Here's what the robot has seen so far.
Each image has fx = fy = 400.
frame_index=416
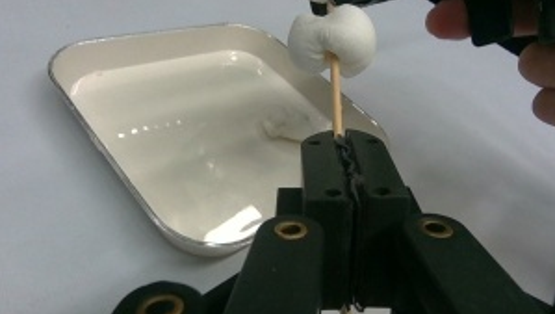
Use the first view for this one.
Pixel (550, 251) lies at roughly 9.5 inches from the camera.
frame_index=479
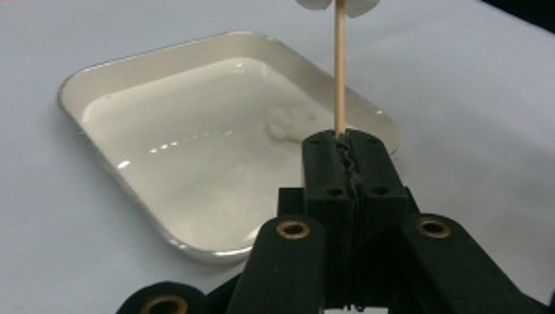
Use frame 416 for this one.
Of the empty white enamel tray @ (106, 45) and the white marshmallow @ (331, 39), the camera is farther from the empty white enamel tray.
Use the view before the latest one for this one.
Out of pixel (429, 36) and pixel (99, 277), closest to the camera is pixel (99, 277).
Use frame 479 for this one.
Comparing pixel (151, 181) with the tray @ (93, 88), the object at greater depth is the tray @ (93, 88).
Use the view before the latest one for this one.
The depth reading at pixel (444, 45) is 17.1 inches.
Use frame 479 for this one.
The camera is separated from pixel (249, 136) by 9.3 inches.
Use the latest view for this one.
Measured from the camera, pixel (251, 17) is 13.8 inches away.
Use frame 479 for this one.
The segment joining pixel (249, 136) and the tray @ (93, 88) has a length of 3.7 inches.
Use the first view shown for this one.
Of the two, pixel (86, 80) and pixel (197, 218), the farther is pixel (86, 80).
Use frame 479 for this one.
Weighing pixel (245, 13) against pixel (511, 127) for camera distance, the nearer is pixel (511, 127).
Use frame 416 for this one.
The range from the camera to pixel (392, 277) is 3.1 inches.
